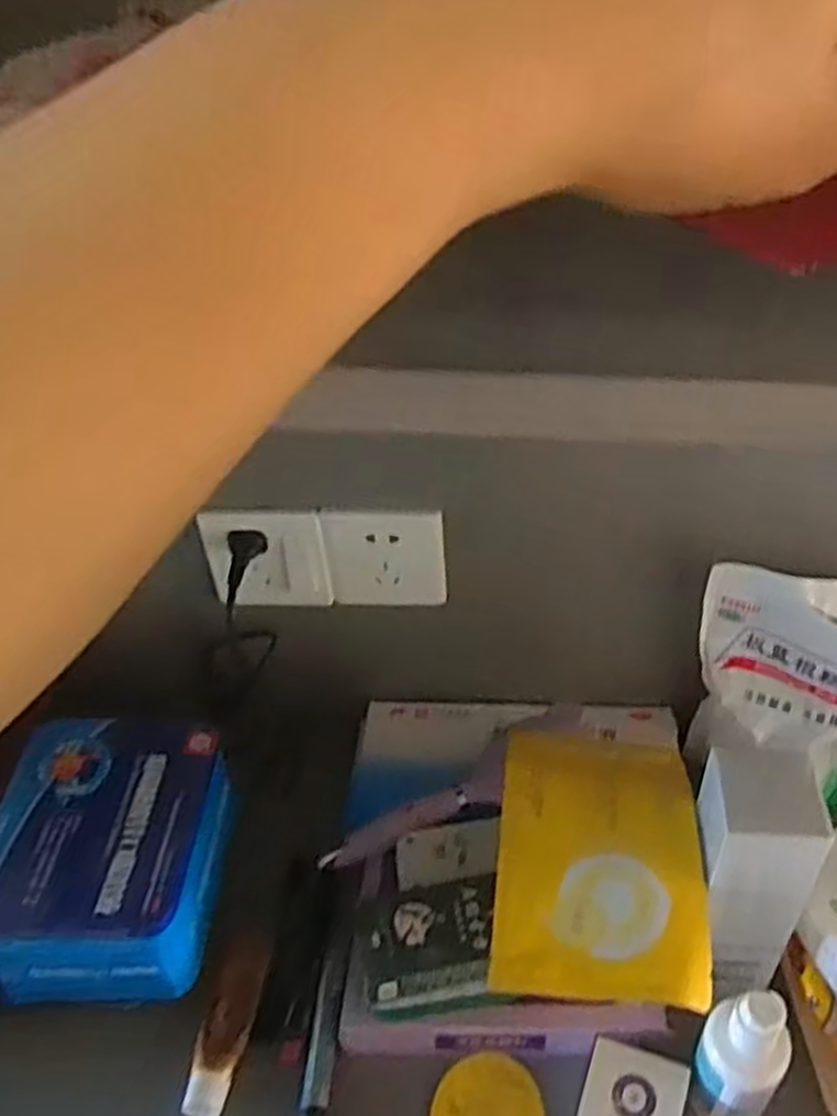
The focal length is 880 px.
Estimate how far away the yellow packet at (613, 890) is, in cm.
53.6
